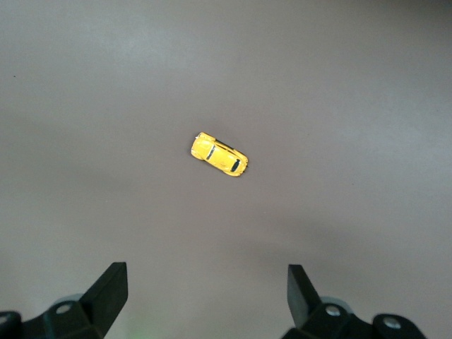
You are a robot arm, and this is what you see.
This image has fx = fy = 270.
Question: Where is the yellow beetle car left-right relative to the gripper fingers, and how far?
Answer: Left 0.019 m.

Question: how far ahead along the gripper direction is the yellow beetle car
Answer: 0.338 m.

